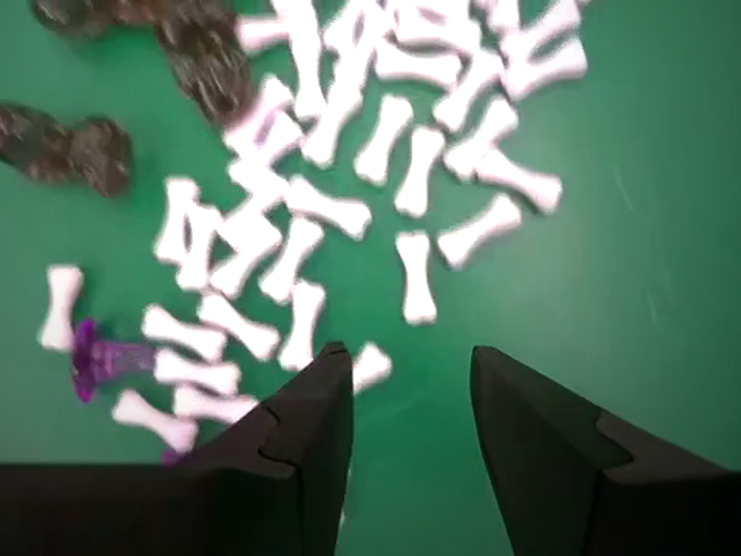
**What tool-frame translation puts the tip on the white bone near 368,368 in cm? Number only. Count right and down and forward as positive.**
[-0.9, +2.0, +3.2]

